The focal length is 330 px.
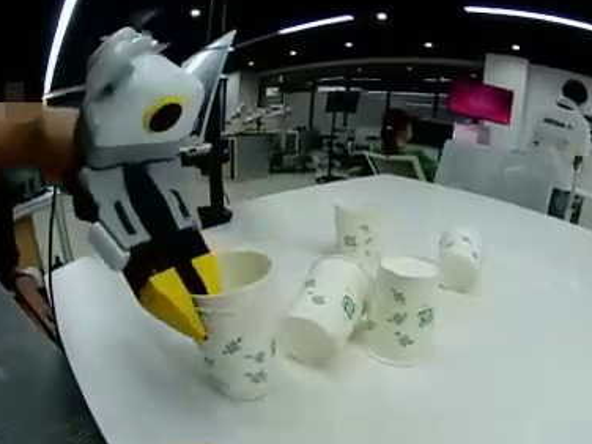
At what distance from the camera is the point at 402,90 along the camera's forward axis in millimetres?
4549

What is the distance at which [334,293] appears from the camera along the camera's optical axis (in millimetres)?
263

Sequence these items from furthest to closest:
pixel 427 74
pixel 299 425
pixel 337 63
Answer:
pixel 337 63
pixel 427 74
pixel 299 425

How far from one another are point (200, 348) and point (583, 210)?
307.2 cm

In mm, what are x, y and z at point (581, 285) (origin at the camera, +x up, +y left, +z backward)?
(-70, -381, -319)

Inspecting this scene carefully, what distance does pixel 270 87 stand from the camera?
5.569 m

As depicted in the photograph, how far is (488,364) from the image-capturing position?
220 millimetres

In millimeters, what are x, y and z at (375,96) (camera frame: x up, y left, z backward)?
(1911, -1087, -4632)

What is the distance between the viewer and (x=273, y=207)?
787 millimetres

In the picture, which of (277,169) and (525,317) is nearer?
(525,317)

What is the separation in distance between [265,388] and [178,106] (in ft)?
0.669

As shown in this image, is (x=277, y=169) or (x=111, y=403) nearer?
(x=111, y=403)

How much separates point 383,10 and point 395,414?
14.826ft

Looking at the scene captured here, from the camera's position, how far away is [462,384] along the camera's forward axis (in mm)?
205

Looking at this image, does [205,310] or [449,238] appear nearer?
[205,310]

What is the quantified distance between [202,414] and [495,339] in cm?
25.8

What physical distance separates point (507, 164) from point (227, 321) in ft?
3.990

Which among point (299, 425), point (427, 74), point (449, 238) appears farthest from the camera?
point (427, 74)

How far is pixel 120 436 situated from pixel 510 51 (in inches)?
211.68

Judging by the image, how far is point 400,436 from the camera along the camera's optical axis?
0.171 m

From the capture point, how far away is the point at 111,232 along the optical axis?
180 mm

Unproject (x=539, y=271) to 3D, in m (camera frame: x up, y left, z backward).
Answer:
(-0.056, -0.325, -0.356)

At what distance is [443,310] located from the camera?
0.294 m
